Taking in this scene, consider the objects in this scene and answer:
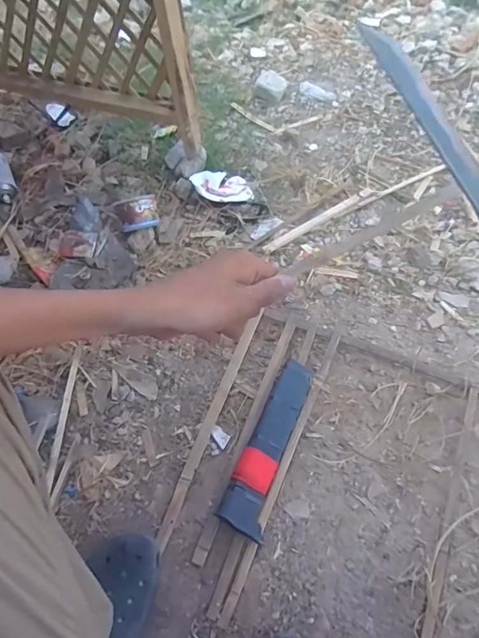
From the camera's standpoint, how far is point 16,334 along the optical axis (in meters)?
0.325

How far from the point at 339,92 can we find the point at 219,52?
1.535 ft

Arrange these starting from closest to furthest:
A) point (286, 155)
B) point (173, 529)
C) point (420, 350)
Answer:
1. point (173, 529)
2. point (420, 350)
3. point (286, 155)

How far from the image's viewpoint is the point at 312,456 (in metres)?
0.743

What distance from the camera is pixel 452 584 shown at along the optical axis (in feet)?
2.034

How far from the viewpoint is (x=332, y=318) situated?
915mm

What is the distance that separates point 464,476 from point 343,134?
3.085 feet

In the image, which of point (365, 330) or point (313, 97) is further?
point (313, 97)

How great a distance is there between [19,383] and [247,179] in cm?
72.4

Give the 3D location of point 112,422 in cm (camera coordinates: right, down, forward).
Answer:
(-23.0, 18.8, 78.4)

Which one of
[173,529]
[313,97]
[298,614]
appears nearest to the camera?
[298,614]

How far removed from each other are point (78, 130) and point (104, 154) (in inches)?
6.08

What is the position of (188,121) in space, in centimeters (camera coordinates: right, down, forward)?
(-12.2, -46.7, 102.5)

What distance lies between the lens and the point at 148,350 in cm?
86.2

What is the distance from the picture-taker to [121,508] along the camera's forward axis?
69.7 cm

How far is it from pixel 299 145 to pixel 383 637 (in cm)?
110.7

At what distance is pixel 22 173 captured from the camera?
1174 mm

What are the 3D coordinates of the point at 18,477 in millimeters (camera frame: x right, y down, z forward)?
(-178, 128, 348)

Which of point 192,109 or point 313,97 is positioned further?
point 313,97

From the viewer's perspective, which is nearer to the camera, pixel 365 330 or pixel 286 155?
pixel 365 330

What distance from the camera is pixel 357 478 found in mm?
716

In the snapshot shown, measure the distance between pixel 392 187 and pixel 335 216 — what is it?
0.598 feet

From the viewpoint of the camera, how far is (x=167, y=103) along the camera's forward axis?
1040 millimetres
